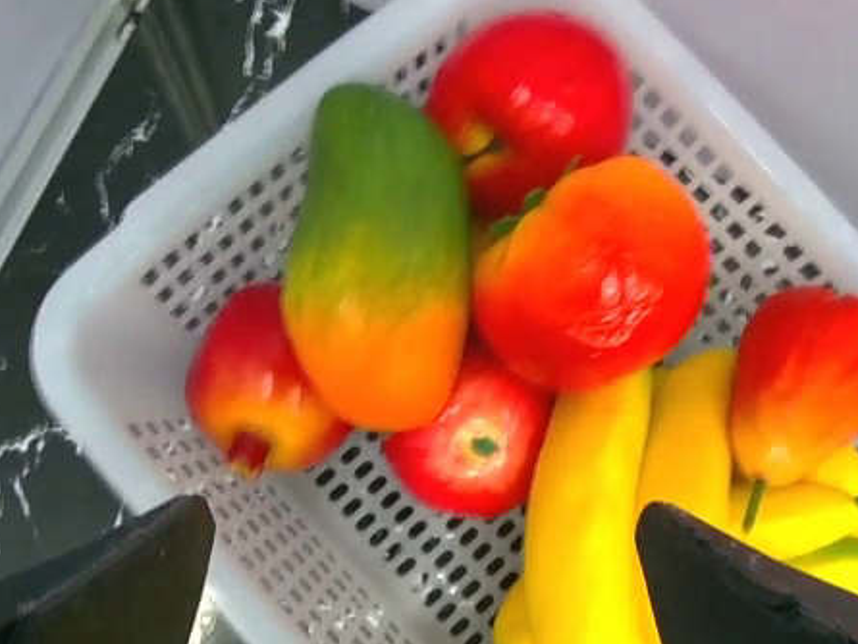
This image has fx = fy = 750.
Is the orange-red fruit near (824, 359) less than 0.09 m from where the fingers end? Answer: No.
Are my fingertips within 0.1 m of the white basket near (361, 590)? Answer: No.
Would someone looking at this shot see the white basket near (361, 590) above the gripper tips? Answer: No.
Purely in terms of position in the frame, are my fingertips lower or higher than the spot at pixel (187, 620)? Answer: Higher.
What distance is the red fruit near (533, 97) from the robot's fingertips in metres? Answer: 0.187 m.
